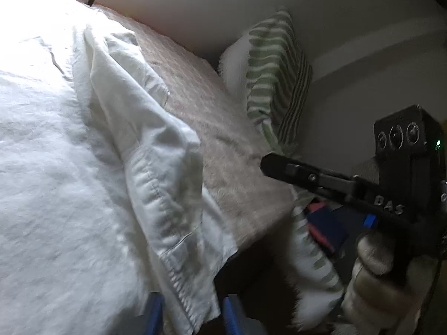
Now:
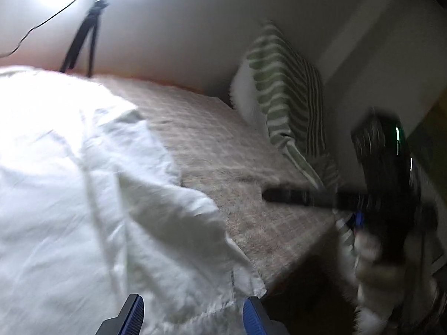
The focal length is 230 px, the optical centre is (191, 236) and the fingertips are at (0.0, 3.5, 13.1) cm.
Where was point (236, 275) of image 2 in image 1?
[206, 226]
